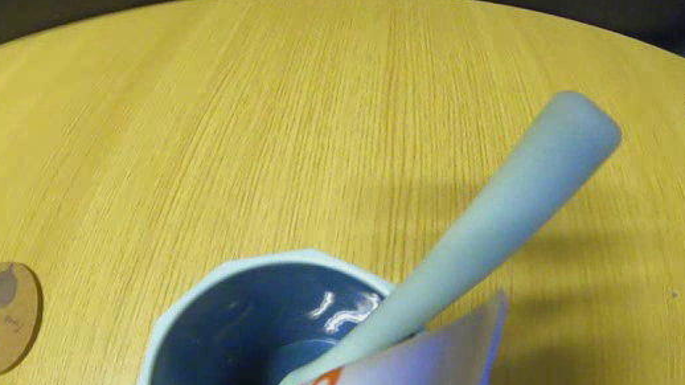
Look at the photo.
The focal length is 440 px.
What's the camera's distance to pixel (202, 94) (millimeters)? about 307 mm
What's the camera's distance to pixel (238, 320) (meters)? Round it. about 0.12 m
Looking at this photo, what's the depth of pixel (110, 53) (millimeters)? about 366 mm
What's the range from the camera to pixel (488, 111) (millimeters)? about 288 mm
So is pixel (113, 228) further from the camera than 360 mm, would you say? no
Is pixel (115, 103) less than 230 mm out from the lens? no
